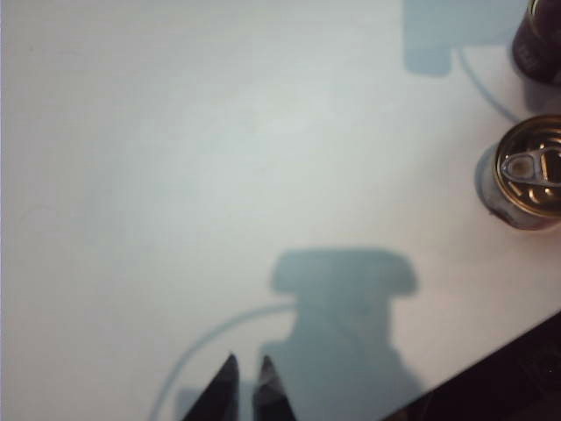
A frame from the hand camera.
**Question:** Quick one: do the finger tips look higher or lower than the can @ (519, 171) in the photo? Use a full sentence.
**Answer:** The finger tips are lower in the photo.

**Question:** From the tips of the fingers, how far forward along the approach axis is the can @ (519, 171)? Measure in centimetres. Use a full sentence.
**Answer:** In the pointing direction, the distance still to close between the jaws and the can @ (519, 171) is 12.2 cm.

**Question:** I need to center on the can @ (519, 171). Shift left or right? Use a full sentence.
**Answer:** For alignment with the can @ (519, 171), the direction of travel is right.

